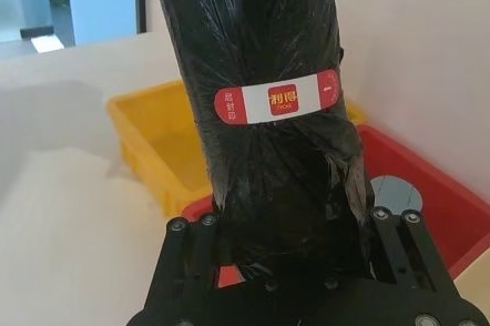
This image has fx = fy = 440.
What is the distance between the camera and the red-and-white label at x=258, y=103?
11.7 cm
